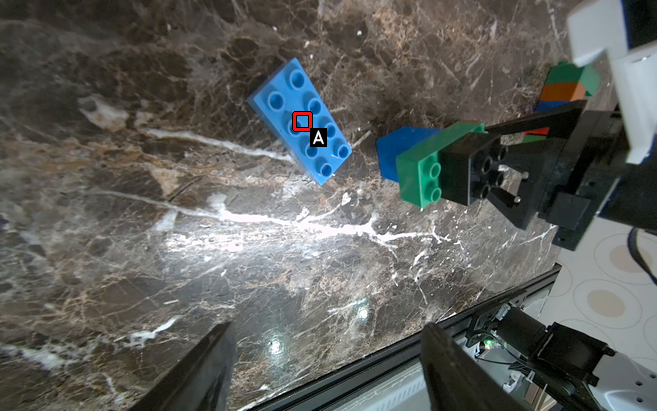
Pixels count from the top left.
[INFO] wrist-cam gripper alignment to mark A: 1.4 centimetres to the left, 6.9 centimetres up
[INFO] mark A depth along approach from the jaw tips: 7.8 centimetres
